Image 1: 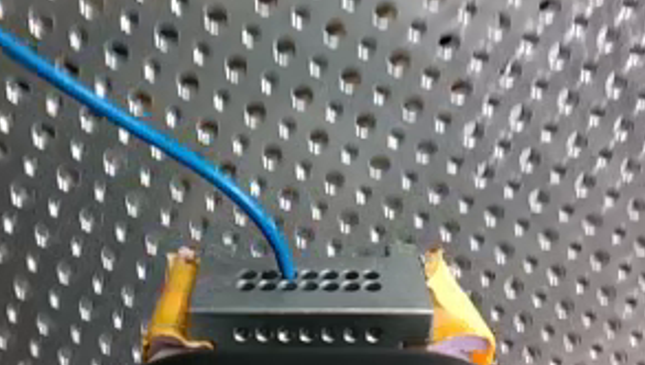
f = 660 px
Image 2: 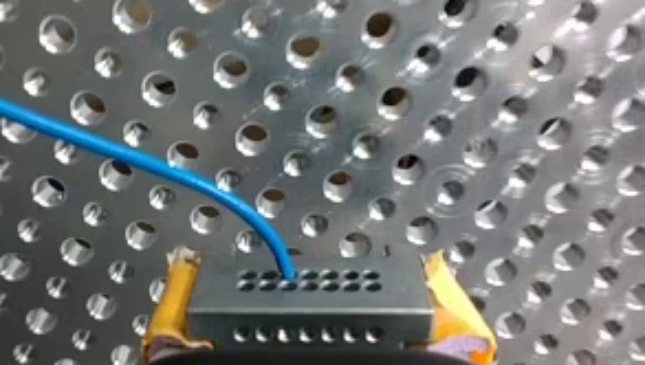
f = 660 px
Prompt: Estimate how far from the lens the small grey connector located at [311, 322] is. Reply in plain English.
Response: The small grey connector located at [311, 322] lies at roughly 11.1 cm from the camera.

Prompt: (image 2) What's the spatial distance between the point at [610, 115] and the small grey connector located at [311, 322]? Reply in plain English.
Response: As the crow flies, the point at [610, 115] to the small grey connector located at [311, 322] is 11.5 cm.

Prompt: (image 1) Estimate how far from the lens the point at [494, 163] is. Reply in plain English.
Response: The depth of the point at [494, 163] is 28.2 cm.

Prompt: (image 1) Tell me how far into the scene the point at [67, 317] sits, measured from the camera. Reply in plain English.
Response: From where the picture was taken, the point at [67, 317] is about 28.9 cm away.

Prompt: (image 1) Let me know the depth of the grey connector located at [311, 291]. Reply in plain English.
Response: The estimated depth of the grey connector located at [311, 291] from the camera is 11.4 cm.

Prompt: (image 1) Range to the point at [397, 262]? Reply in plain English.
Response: The point at [397, 262] is at a depth of 12.4 cm.

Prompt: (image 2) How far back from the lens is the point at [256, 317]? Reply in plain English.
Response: From the look of it, the point at [256, 317] is 11.1 cm from the camera.

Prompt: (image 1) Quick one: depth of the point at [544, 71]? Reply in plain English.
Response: From the lens, the point at [544, 71] is about 26.9 cm away.

